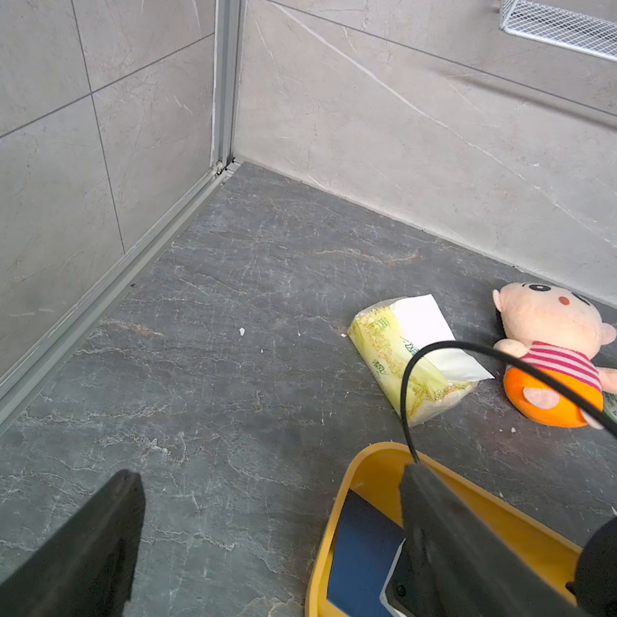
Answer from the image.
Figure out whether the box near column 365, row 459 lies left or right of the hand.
right
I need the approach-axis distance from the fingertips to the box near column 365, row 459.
13.7 centimeters
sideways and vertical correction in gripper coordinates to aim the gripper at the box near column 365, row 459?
right by 7.9 centimeters; down by 15.8 centimeters
